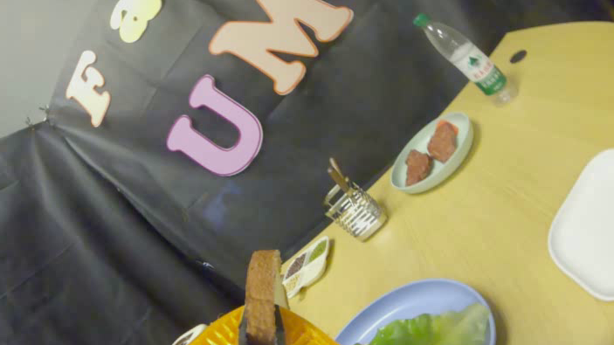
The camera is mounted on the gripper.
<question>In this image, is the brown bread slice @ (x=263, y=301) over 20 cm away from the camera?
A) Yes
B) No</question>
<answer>B</answer>
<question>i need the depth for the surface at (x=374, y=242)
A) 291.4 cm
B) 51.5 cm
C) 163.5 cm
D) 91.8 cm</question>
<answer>B</answer>
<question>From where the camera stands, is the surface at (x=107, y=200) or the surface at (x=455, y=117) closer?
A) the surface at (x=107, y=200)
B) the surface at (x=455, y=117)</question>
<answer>B</answer>
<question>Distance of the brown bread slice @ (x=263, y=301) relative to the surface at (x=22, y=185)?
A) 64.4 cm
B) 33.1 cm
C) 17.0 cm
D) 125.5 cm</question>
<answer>D</answer>
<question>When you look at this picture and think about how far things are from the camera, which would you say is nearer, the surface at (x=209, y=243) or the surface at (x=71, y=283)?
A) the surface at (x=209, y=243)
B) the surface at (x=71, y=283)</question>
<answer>B</answer>
